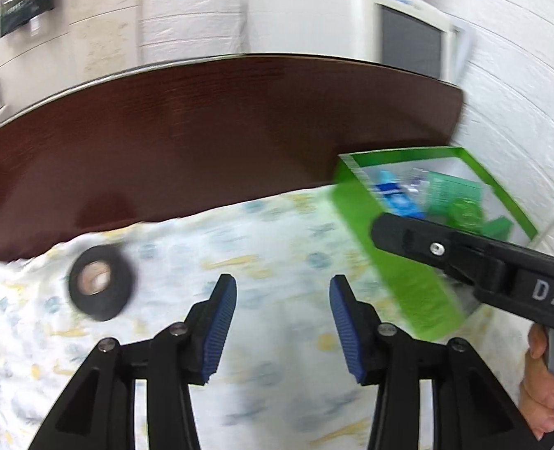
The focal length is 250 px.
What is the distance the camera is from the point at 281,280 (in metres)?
0.241

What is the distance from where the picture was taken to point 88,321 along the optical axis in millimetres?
182

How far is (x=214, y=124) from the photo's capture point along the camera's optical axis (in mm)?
179

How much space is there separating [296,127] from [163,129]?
0.371 ft

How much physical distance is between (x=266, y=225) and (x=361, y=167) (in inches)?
5.08

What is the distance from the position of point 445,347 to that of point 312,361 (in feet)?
0.497

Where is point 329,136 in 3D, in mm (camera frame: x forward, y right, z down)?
(234, 52, -87)

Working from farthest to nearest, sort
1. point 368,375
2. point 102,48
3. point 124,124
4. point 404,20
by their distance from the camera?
point 102,48, point 404,20, point 124,124, point 368,375

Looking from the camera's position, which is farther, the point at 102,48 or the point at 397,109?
the point at 102,48

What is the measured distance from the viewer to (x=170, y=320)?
0.200m

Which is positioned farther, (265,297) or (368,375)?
(265,297)

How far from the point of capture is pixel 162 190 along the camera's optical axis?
0.203 meters

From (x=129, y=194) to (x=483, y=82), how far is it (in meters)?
0.511

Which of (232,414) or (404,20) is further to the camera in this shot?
(404,20)

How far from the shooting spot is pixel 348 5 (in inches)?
7.80

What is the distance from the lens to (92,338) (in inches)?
6.80

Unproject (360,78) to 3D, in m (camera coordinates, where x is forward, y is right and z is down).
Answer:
(0.194, 0.076, -0.134)

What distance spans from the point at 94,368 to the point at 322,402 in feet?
0.592

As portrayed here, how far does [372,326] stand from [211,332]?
55mm

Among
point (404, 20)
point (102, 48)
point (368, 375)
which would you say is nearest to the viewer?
point (368, 375)

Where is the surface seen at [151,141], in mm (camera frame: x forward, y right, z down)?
(167, -96, -62)

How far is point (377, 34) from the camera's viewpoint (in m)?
0.206

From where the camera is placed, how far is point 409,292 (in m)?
0.210
